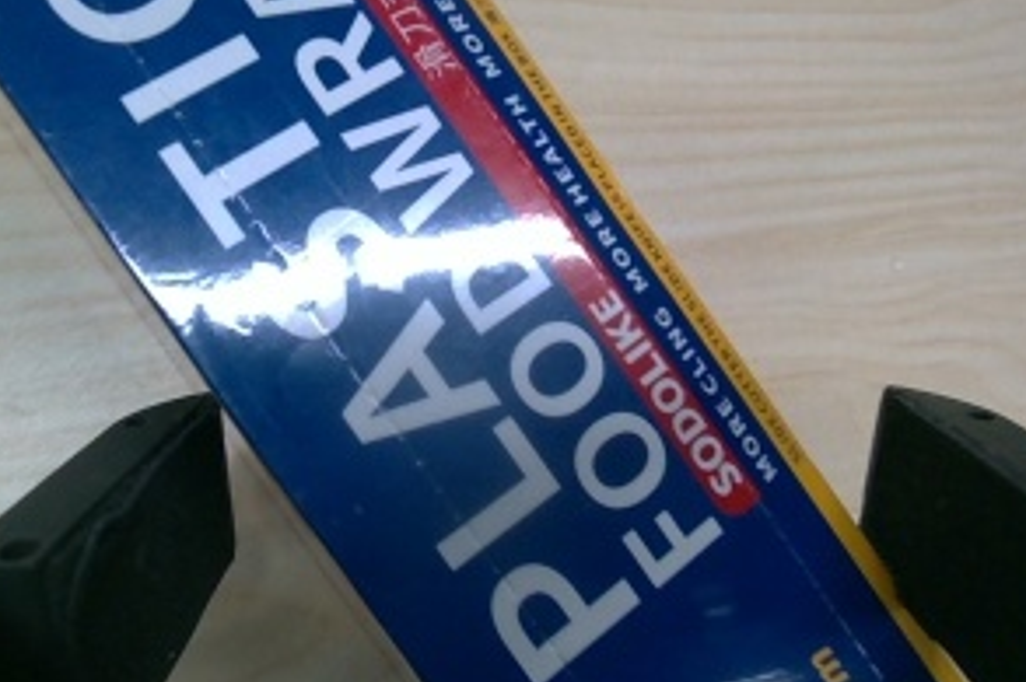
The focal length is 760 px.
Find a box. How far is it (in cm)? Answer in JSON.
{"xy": [467, 361], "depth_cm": 7.4}
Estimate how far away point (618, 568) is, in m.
0.075
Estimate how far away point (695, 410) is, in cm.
7.9
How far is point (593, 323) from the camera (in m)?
0.077
